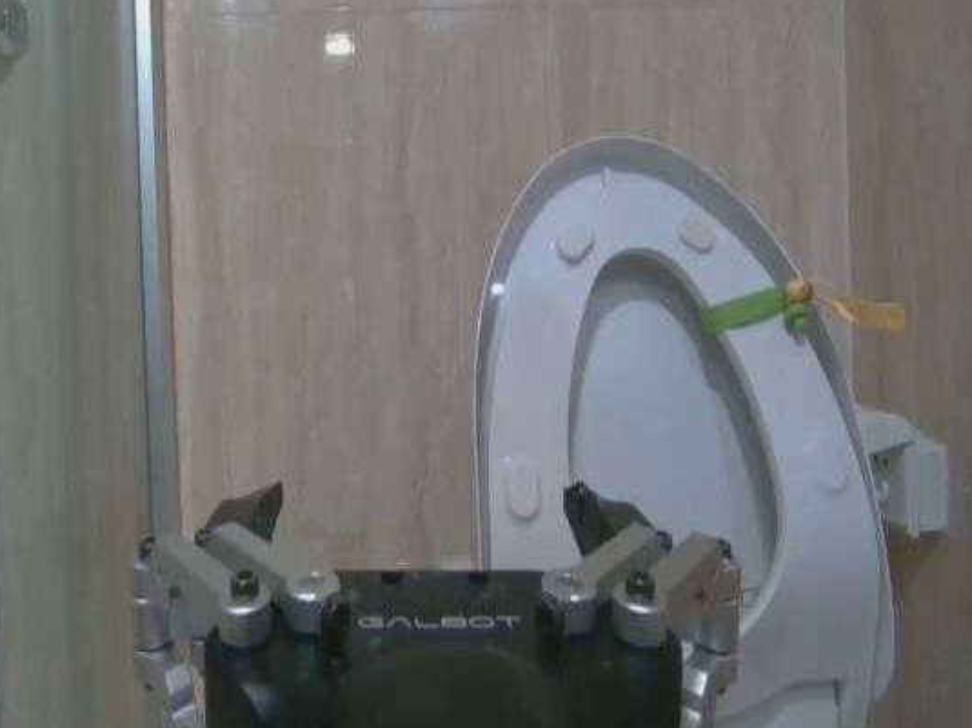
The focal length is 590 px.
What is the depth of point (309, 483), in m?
0.91
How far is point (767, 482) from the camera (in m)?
0.60
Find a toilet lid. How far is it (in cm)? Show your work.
Location: (725, 432)
Opposite edges: (479, 439), (857, 430)
Apparent span = √((857 − 479)² + (439 − 430)²) = 378 px
Physical span ≈ 36.6 cm
Distance = focal length × physical span / apparent span = 590 × 36.6 / 378 = 57.1 cm
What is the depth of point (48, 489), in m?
0.69
